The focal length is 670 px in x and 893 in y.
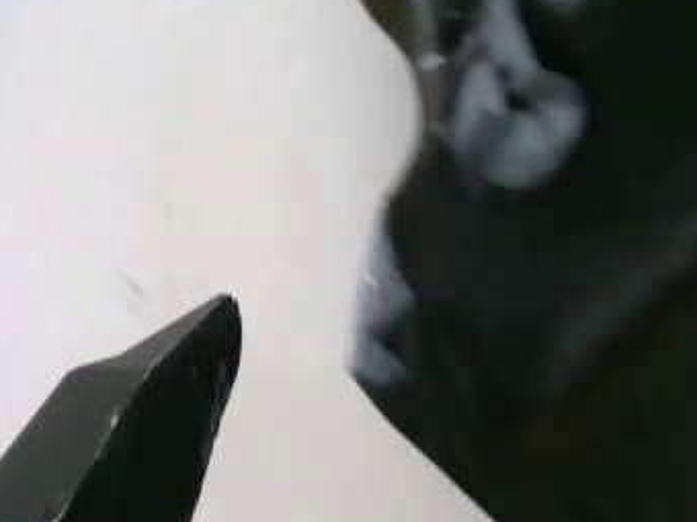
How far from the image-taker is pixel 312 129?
0.384m

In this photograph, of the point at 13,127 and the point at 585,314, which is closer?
the point at 585,314

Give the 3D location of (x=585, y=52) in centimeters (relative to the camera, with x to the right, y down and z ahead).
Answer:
(9.2, -6.1, 25.1)

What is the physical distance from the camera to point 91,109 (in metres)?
0.463

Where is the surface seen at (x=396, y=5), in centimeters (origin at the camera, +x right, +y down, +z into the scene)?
(2.1, -8.3, 29.2)

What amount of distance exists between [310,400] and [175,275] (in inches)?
4.60

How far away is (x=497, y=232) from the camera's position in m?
0.300

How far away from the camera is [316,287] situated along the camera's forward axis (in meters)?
0.433

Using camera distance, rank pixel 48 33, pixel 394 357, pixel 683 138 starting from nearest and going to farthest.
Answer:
pixel 683 138, pixel 394 357, pixel 48 33

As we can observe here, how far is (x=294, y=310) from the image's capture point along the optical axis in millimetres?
453

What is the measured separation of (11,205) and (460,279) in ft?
1.267

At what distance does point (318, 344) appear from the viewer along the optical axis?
17.90 inches

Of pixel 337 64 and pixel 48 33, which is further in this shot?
pixel 48 33

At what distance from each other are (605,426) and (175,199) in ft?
0.975

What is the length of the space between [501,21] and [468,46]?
0.053 feet

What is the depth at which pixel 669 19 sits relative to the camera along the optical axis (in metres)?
0.230

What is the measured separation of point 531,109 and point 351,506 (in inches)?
12.82

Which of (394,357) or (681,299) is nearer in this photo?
(681,299)

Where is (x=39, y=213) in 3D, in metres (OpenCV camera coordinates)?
(-0.228, -0.025, 0.538)

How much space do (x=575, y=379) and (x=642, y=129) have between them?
0.335 ft

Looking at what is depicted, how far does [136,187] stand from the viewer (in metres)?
0.476

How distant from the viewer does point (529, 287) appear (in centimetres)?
30.2

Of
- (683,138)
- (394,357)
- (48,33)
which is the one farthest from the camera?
(48,33)
